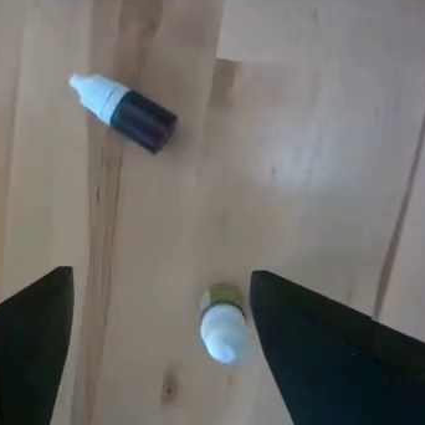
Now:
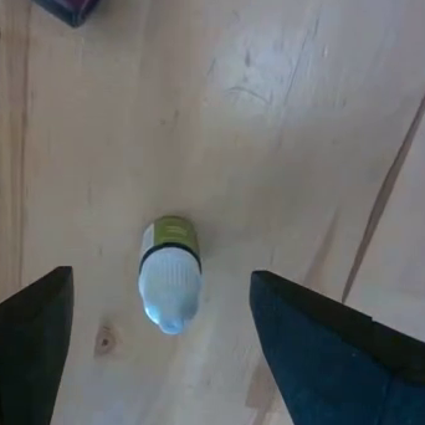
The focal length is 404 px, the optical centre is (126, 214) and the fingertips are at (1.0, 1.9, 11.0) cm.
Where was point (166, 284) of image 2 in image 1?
[220, 330]
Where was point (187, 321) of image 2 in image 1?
[237, 356]
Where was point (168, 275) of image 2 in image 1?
[221, 323]
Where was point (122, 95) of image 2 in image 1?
[185, 197]
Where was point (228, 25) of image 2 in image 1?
[258, 149]
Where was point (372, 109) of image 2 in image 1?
[365, 206]
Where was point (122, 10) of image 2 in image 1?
[186, 143]
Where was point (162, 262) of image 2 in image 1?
[216, 315]
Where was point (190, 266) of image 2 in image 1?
[238, 318]
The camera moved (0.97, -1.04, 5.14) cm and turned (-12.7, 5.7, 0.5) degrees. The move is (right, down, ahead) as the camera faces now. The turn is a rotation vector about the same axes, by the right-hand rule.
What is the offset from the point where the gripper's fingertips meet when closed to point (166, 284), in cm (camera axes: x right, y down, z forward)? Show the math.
Match in image 1: (220, 330)
Lens distortion: small
Without the rotation = (220, 330) rotated by (12.7, -5.7, -0.5) degrees = (176, 236)
Disparity in y = 236 - 284 = -48 px
Pixels from centre = 236 - 214 = 22 px
Depth = (focal length * move down - pixels from centre * move ahead) / disparity = (404 * (-1.04) - 22 * 5.14) / (-48) = (-420.16 - 113.08) / (-48) = -533.24 / (-48) = 11.1 cm
Right of the camera = (x - centre x) * depth / focal length = (166 - 126) * 11.1 / 404 = 1.1 cm
Down from the camera = (y - centre y) * depth / focal length = (284 - 214) * 11.1 / 404 = 1.9 cm
From the fingertips = (right, down, depth) - fingertips = (1.1, 1.9, 11.1) - (1.0, 1.9, 11.0) = (0.1, 0.0, 0.1) cm
Would the fingertips close on that exact spot? yes
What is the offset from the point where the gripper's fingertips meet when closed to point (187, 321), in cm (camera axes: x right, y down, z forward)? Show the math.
Match in image 1: (237, 356)
Lens distortion: small
Without the rotation = (237, 356) rotated by (12.7, -5.7, -0.5) degrees = (191, 259)
Disparity in y = 259 - 321 = -62 px
Pixels from centre = 259 - 214 = 45 px
Depth = (focal length * move down - pixels from centre * move ahead) / disparity = (404 * (-1.04) - 45 * 5.14) / (-62) = (-420.16 - 231.3) / (-62) = -651.46 / (-62) = 10.5 cm
Right of the camera = (x - centre x) * depth / focal length = (187 - 126) * 10.5 / 404 = 1.6 cm
Down from the camera = (y - centre y) * depth / focal length = (321 - 214) * 10.5 / 404 = 2.8 cm
From the fingertips = (right, down, depth) - fingertips = (1.6, 2.8, 10.5) - (1.0, 1.9, 11.0) = (0.6, 0.9, -0.5) cm
Would the fingertips close on that exact spot? yes
